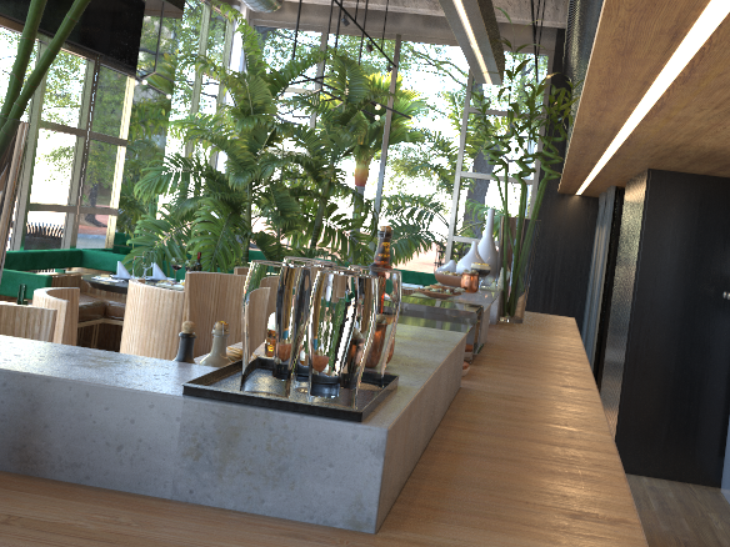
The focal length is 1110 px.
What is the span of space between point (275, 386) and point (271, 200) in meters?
8.88

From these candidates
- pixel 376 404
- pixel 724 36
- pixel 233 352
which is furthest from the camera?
pixel 233 352

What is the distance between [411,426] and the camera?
193 cm

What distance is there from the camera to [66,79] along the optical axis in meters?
9.69

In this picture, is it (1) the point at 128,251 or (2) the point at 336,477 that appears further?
(1) the point at 128,251

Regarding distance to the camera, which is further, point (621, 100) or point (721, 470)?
point (721, 470)

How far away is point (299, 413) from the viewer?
1.64 meters

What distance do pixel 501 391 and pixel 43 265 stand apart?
692cm

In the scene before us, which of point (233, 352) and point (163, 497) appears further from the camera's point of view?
point (233, 352)

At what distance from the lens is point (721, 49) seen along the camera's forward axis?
276 centimetres

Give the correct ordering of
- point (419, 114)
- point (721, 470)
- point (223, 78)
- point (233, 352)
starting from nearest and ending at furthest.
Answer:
point (233, 352)
point (721, 470)
point (223, 78)
point (419, 114)

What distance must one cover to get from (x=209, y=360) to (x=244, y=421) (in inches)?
20.3

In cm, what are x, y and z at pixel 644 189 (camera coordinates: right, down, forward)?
(188, -57, 742)

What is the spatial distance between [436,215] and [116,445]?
1236 centimetres

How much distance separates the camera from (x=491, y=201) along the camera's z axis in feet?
45.3

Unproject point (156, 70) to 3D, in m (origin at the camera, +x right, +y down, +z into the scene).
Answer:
(-2.00, -1.95, 10.56)

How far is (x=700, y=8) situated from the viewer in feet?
7.62

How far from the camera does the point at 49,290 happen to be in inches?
146

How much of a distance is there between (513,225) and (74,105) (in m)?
5.75

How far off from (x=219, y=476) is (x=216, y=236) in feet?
27.0

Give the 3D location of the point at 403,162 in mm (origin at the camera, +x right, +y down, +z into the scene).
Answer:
(480, -1404, 13976)

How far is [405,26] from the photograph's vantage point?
1381 cm

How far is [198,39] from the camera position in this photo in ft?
42.3
